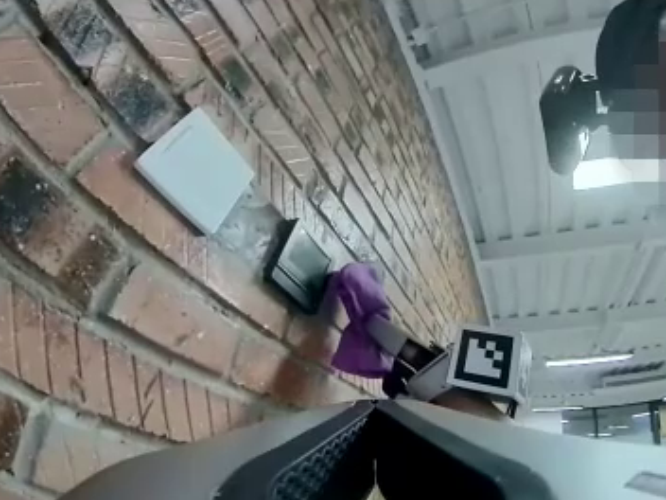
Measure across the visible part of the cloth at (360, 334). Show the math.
Physical size ~ 13.9 cm
Edge pixels: (357, 263), (363, 375)
Apparent size = sqrt((363 - 357)**2 + (375 - 263)**2) = 112 px
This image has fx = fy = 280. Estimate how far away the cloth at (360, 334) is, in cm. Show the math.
Depth = focal length * physical size / apparent size = 280 * 13.9 / 112 = 34.8 cm
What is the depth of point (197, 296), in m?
0.227
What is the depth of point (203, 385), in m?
0.216
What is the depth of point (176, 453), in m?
0.060
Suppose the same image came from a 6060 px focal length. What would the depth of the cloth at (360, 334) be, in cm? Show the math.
Depth = focal length * physical size / apparent size = 6060 * 13.9 / 112 = 752.1 cm
